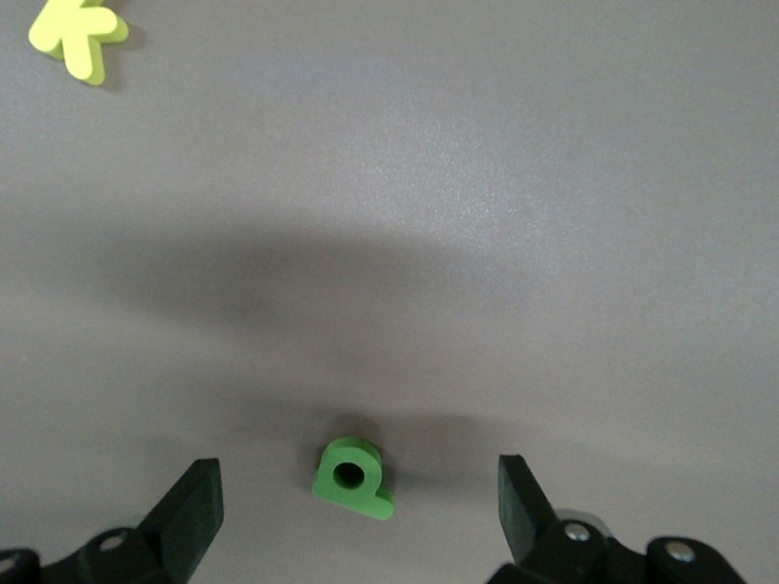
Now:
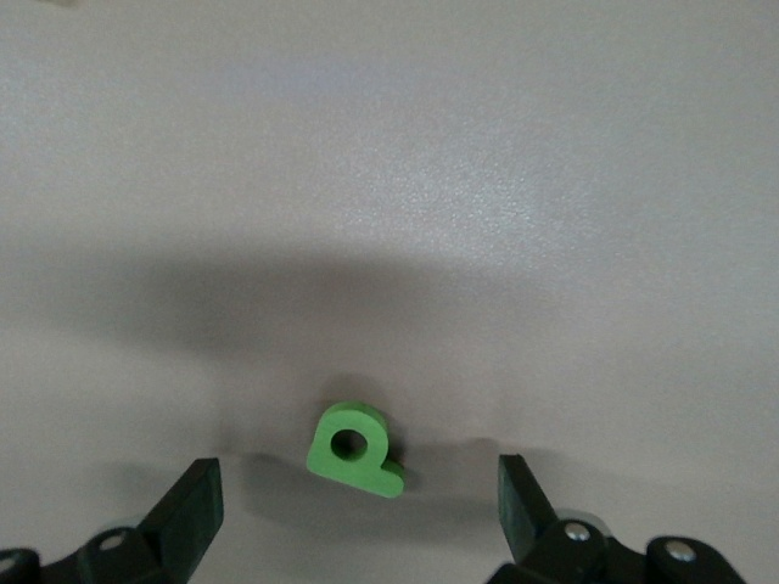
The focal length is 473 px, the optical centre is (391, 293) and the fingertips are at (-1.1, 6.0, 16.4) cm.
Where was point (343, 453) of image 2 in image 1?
[343, 482]
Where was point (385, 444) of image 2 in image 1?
[379, 475]
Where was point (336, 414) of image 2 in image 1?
[338, 450]
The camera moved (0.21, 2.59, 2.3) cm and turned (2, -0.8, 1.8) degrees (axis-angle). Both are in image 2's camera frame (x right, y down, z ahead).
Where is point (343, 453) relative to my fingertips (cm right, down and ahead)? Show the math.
Match in image 1: (343, 482)
Lens distortion: small
With the camera's turn undone = (343, 482) rotated by (-2, 0.8, -1.8) degrees = (355, 503)
Disparity in y = 503 - 453 = 50 px
Pixels from centre = 503 - 293 = 210 px
Depth = (focal length * move down - pixels from centre * move ahead) / disparity = (473 * 2.59 - 210 * 2.3) / 50 = (1225.07 - 483) / 50 = 742.07 / 50 = 14.8 cm
Right of the camera = (x - centre x) * depth / focal length = (343 - 391) * 14.8 / 473 = -1.5 cm
Down from the camera = (y - centre y) * depth / focal length = (453 - 293) * 14.8 / 473 = 5.0 cm
From the fingertips = (right, down, depth) - fingertips = (-1.5, 5.0, 14.8) - (-1.1, 6.0, 16.4) = (-0.4, -1.0, -1.6) cm
Is that point where the fingertips would close? maybe
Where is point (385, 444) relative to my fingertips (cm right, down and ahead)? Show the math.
Match in image 1: (379, 475)
Lens distortion: small
With the camera's turn undone = (379, 475) rotated by (-2, 0.8, -1.8) degrees = (392, 494)
Disparity in y = 494 - 444 = 50 px
Pixels from centre = 494 - 293 = 201 px
Depth = (focal length * move down - pixels from centre * move ahead) / disparity = (473 * 2.59 - 201 * 2.3) / 50 = (1225.07 - 462.3) / 50 = 762.77 / 50 = 15.3 cm
Right of the camera = (x - centre x) * depth / focal length = (385 - 391) * 15.3 / 473 = -0.2 cm
Down from the camera = (y - centre y) * depth / focal length = (444 - 293) * 15.3 / 473 = 4.9 cm
From the fingertips = (right, down, depth) - fingertips = (-0.2, 4.9, 15.3) - (-1.1, 6.0, 16.4) = (0.9, -1.1, -1.1) cm
Is that point where the fingertips would close? maybe
